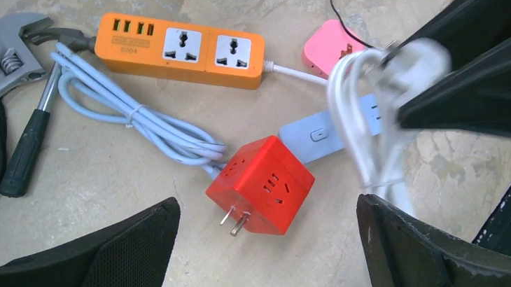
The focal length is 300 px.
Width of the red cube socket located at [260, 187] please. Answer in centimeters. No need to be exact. 7
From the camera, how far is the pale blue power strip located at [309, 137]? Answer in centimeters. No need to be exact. 30
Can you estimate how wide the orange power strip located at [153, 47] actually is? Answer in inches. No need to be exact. 2
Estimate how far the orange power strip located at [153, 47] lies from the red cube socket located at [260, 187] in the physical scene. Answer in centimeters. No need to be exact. 18
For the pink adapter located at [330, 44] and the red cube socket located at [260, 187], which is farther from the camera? pink adapter
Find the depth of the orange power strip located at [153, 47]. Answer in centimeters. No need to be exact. 29
